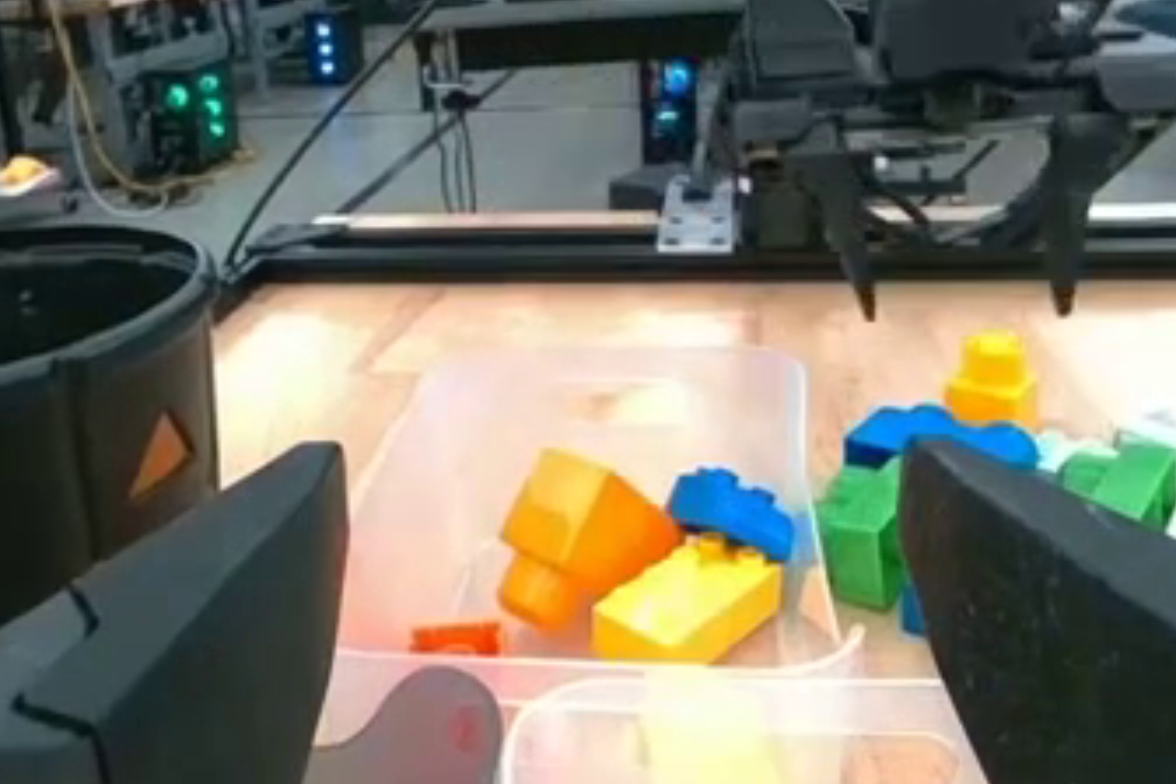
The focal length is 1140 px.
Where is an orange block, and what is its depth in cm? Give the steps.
Location: (586, 533)
Opposite edges: (543, 629), (620, 476)
Size in pixels = sqrt((620 - 543)^2 + (629 - 476)^2) = 171 px
Actual size ≈ 5.9 cm
Depth = focal length * actual size / size in pixels = 1140 * 5.9 / 171 = 39.3 cm
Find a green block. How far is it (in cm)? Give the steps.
Location: (859, 509)
Opposite edges: (855, 466), (864, 602)
Size in pixels = sqrt((864 - 855)^2 + (602 - 466)^2) = 136 px
Actual size ≈ 5.3 cm
Depth = focal length * actual size / size in pixels = 1140 * 5.3 / 136 = 44.4 cm
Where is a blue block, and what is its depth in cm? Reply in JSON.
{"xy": [719, 505], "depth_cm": 39.9}
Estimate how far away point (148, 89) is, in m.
4.407
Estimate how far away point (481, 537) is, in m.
0.479
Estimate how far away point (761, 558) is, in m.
0.394
